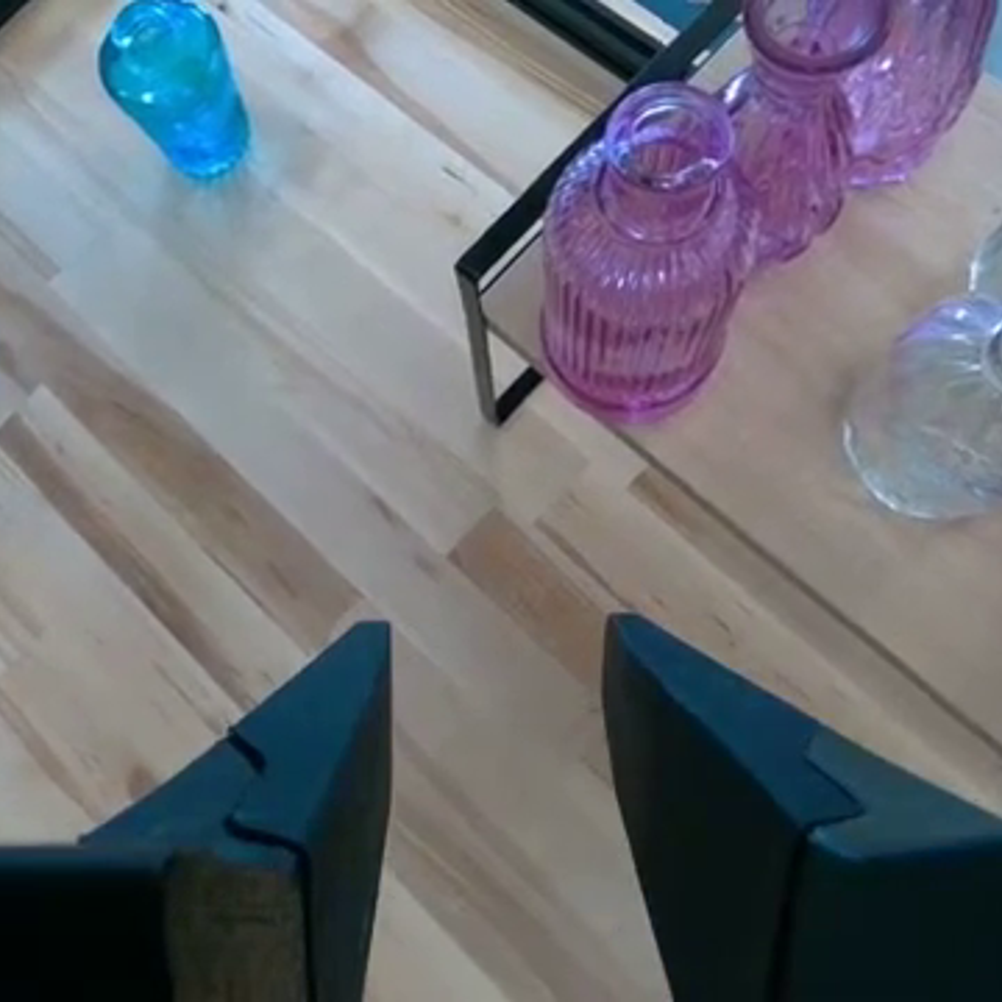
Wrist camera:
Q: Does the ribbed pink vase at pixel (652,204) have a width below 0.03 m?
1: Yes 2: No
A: 2: No
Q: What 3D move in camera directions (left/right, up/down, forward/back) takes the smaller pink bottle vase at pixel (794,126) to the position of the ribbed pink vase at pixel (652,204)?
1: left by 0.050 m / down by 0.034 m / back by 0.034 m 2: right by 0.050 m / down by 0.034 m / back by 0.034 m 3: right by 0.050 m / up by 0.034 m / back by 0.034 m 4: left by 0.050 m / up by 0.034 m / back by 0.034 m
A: 1: left by 0.050 m / down by 0.034 m / back by 0.034 m
